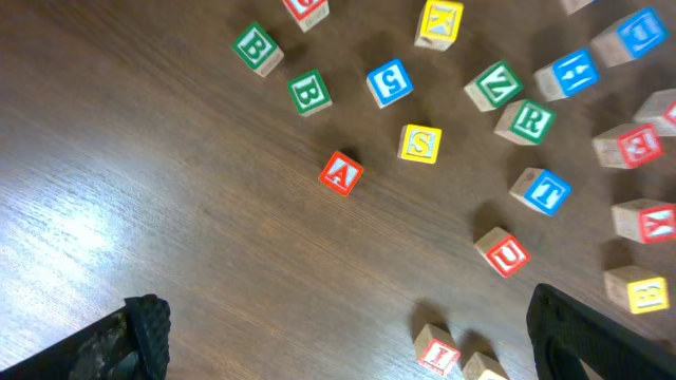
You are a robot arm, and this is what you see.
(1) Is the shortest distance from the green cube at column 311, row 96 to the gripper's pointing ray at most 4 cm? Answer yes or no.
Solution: Yes.
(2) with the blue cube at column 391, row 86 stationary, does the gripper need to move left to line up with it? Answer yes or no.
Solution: No.
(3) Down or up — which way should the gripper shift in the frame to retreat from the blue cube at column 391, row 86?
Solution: Down.
